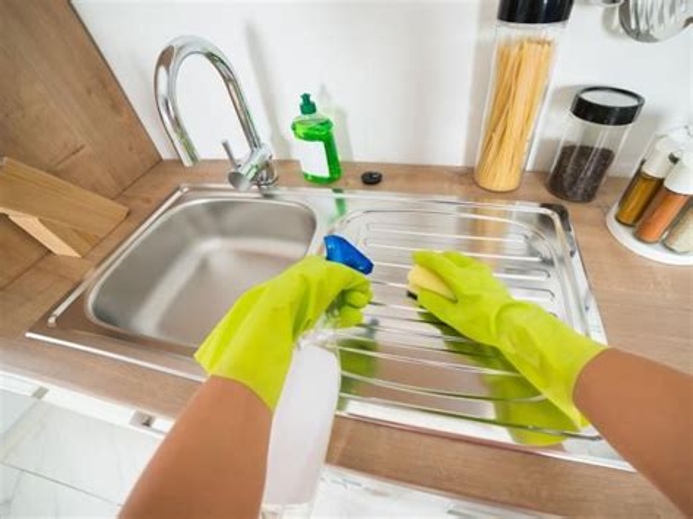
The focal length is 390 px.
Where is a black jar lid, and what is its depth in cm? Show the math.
Position in the image: (607, 105)
Endpoints: (573, 104), (641, 107)
Apparent size = √((641 - 573)² + (107 - 104)²) = 68 px
Physical size ≈ 8.8 cm
Depth = focal length · physical size / apparent size = 390 · 8.8 / 68 = 50.5 cm
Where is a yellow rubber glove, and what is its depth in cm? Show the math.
Position in the image: (509, 326)
Endpoints: (414, 253), (584, 418)
Apparent size = √((584 - 414)² + (418 - 253)²) = 237 px
Physical size ≈ 26.4 cm
Depth = focal length · physical size / apparent size = 390 · 26.4 / 237 = 43.4 cm
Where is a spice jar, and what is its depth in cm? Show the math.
Position in the image: (592, 141)
Endpoints: (562, 198), (619, 88)
Apparent size = √((619 - 562)² + (198 - 88)²) = 124 px
Physical size ≈ 18.4 cm
Depth = focal length · physical size / apparent size = 390 · 18.4 / 124 = 57.9 cm
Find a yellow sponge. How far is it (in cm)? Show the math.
Position in the image: (427, 282)
Endpoints: (408, 274), (455, 297)
Apparent size = √((455 - 408)² + (297 - 274)²) = 52 px
Physical size ≈ 6.9 cm
Depth = focal length · physical size / apparent size = 390 · 6.9 / 52 = 51.8 cm
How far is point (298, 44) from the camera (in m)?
0.625
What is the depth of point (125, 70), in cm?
72.6
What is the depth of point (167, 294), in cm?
73.7
